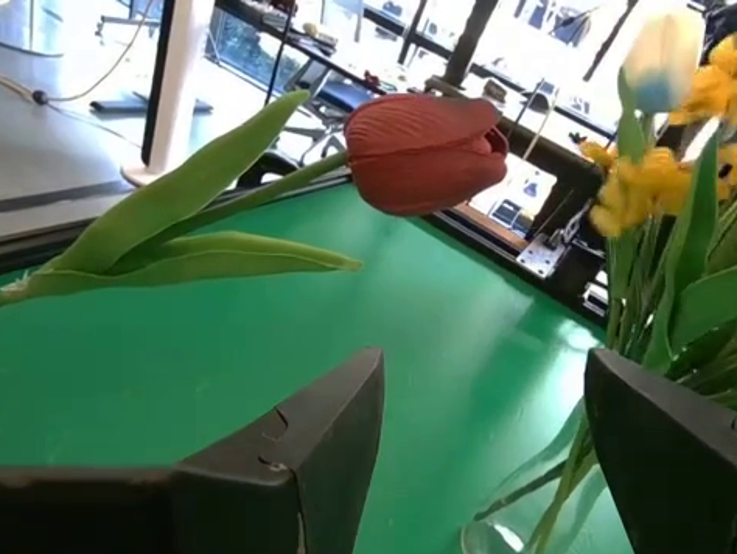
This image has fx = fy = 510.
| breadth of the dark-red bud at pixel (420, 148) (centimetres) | 4.2 |
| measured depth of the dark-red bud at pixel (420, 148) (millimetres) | 128 |
